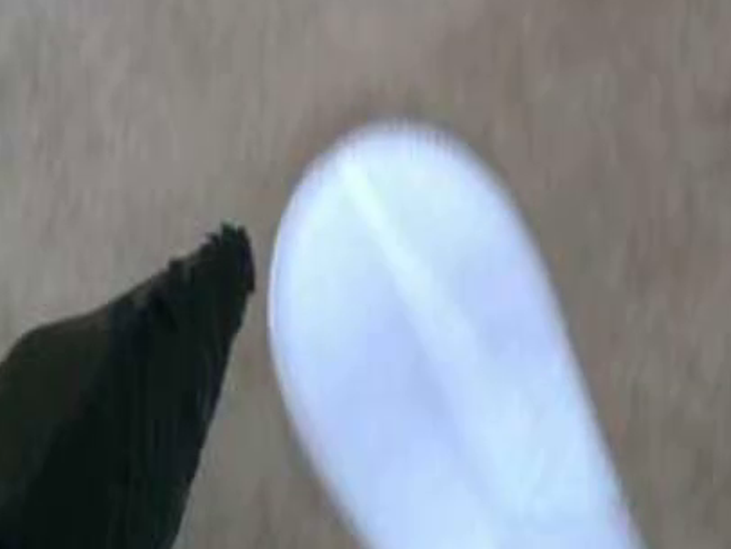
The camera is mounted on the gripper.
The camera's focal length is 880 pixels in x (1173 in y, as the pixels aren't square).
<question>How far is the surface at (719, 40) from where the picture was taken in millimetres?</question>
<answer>Approximately 335 mm.</answer>
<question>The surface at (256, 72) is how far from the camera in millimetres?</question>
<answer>Approximately 343 mm.</answer>
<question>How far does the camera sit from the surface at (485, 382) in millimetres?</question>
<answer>Approximately 328 mm.</answer>
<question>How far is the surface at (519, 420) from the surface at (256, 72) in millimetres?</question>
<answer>Approximately 139 mm.</answer>
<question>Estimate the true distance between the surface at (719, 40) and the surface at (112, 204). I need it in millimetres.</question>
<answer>Approximately 238 mm.</answer>
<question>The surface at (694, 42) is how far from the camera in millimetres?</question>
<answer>Approximately 335 mm.</answer>
